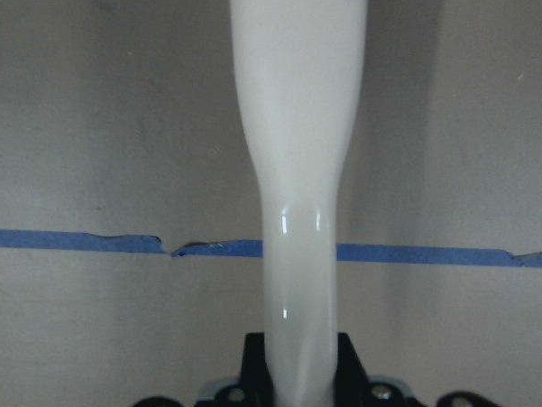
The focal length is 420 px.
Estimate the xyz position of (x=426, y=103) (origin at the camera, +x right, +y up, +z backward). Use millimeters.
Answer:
(77, 49, -206)

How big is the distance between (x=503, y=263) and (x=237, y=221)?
149mm

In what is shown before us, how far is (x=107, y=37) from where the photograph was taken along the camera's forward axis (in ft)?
0.637

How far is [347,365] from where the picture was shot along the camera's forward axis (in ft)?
0.436

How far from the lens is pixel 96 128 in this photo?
0.672 feet

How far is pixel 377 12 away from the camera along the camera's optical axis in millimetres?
194

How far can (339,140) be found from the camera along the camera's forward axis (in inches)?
4.90

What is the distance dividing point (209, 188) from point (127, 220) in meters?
0.047

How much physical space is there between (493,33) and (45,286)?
0.263 metres

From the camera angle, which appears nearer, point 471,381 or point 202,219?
point 202,219

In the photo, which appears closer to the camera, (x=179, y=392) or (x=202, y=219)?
(x=202, y=219)

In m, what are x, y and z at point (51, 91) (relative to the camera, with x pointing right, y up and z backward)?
(-0.105, 0.054, -0.200)

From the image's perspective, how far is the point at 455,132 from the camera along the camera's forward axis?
21.0 centimetres

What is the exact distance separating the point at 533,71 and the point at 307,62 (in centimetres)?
15.0

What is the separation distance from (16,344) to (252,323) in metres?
0.134

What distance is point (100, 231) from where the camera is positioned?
219mm

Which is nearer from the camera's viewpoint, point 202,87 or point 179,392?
point 202,87

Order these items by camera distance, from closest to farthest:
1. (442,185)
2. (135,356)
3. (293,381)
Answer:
(293,381) → (442,185) → (135,356)

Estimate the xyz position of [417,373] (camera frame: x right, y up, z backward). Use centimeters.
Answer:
(8.7, -10.1, -24.8)

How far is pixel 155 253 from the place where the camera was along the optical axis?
223 mm

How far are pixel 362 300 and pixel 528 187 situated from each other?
0.347 feet

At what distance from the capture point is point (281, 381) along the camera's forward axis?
125 mm

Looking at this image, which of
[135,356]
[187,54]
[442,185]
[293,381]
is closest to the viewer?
[293,381]
